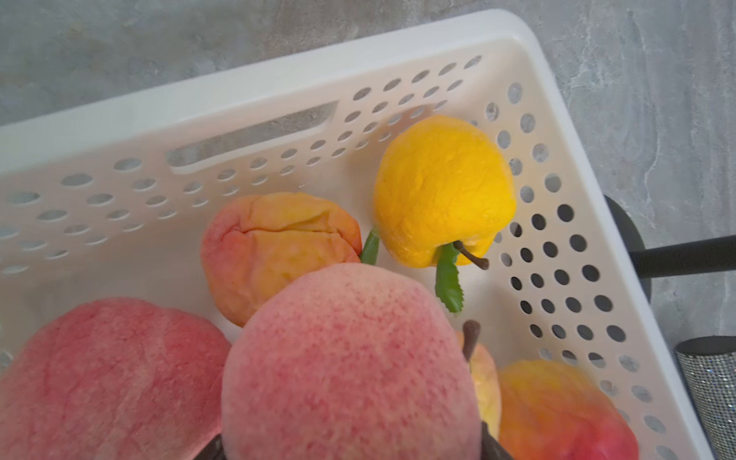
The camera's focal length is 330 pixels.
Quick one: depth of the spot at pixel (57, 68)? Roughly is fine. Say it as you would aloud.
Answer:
One hundred sixty-three millimetres
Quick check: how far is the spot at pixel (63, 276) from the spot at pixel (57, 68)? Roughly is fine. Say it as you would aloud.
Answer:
Ninety-eight millimetres
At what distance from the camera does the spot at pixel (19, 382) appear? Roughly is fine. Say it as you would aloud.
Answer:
Ninety-one millimetres
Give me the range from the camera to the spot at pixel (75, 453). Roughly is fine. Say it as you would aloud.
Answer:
Eighty-three millimetres
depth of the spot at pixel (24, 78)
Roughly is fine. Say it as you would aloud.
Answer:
One hundred fifty-eight millimetres
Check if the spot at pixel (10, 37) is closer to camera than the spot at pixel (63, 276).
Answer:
Nope
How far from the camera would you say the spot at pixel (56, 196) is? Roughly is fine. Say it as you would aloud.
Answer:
Ninety-eight millimetres
